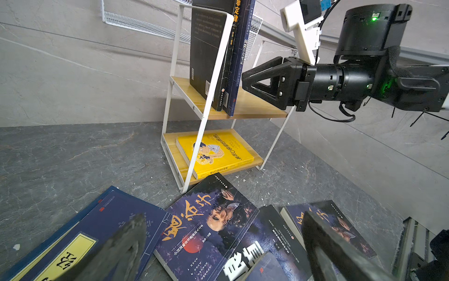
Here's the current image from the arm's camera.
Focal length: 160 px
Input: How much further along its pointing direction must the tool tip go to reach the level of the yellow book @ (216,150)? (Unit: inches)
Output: 13.6
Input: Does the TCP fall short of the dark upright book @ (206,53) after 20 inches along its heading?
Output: no
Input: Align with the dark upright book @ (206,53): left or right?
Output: left
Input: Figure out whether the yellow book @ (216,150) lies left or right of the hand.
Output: left
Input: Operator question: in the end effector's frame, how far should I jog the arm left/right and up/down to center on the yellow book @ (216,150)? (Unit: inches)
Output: 0.9 left / 6.7 down
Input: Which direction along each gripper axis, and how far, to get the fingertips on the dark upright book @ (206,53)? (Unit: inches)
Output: 1.4 left / 3.2 up / 11.4 forward
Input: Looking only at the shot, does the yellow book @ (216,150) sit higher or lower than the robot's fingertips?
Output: higher
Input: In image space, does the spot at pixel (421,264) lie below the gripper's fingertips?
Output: yes
